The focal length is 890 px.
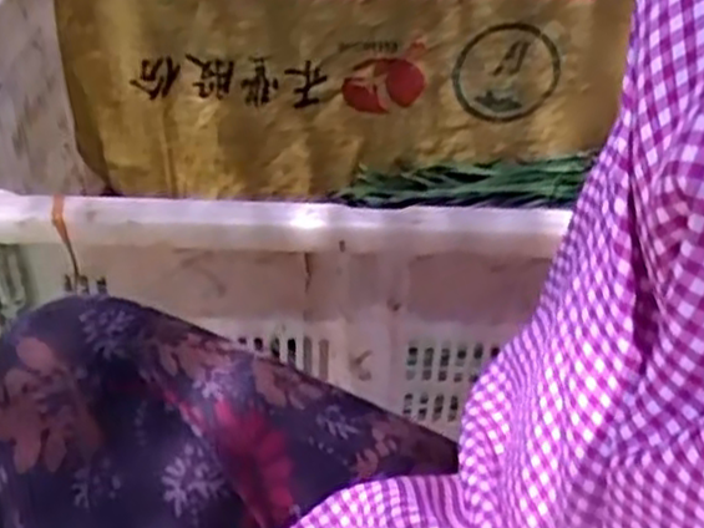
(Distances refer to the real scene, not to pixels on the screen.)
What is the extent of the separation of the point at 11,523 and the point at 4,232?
200 millimetres

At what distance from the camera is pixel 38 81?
2.656 ft

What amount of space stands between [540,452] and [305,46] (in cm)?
70.1

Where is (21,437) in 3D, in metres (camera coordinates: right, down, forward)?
(-0.132, 0.069, 0.353)

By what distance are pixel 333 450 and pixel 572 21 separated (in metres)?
0.67

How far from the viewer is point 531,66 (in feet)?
3.14

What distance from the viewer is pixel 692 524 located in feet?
0.64

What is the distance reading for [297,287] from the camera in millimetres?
572

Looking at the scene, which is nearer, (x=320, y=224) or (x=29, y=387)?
(x=29, y=387)

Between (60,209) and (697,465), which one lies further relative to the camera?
(60,209)

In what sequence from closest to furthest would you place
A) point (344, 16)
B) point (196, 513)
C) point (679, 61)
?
1. point (679, 61)
2. point (196, 513)
3. point (344, 16)

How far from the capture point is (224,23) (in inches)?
34.68

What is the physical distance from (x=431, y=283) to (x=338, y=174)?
47.6cm

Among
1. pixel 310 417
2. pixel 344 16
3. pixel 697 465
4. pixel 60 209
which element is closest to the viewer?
pixel 697 465

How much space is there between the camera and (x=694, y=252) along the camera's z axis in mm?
186

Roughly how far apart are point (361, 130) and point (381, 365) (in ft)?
1.44

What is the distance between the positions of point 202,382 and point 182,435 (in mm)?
27

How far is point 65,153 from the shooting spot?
2.923 ft

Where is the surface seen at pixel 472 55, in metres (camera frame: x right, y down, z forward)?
(0.127, -0.220, 0.946)

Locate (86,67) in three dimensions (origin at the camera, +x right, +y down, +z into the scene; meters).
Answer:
(-0.253, -0.187, 0.850)

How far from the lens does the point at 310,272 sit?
1.806 ft

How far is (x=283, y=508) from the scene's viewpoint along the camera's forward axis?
364 mm

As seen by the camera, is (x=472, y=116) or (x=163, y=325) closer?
(x=163, y=325)
